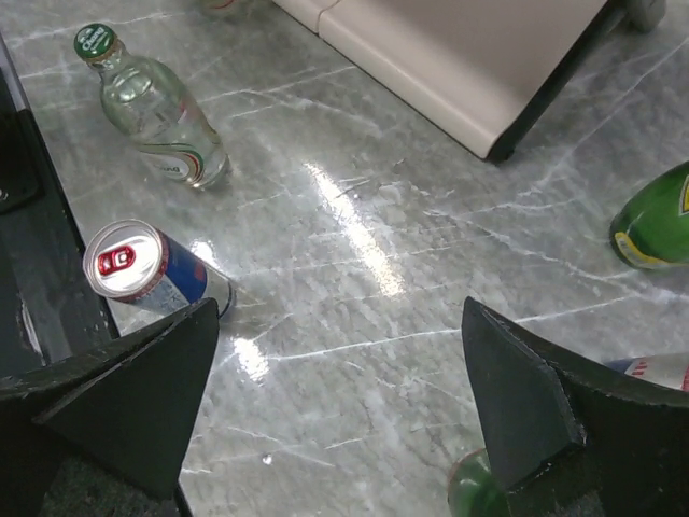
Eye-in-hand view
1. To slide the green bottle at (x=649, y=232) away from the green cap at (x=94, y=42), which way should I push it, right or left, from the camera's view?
right
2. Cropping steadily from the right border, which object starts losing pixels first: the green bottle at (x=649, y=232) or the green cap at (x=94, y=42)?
the green bottle
